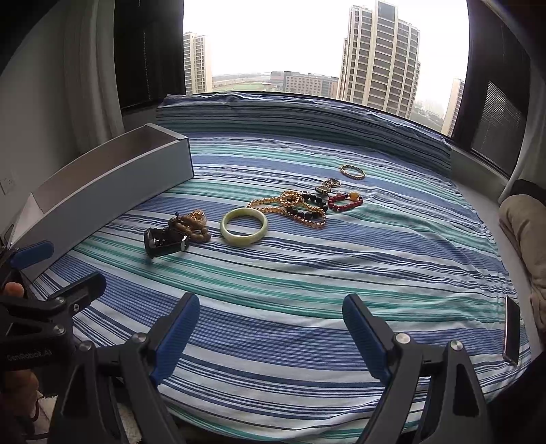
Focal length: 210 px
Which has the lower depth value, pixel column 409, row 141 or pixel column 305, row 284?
pixel column 305, row 284
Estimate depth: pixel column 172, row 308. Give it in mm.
233mm
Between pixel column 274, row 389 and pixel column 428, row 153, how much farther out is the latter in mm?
386mm
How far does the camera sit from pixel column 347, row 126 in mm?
598mm
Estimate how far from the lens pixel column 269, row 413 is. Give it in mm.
153mm
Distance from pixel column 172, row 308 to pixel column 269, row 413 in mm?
169mm
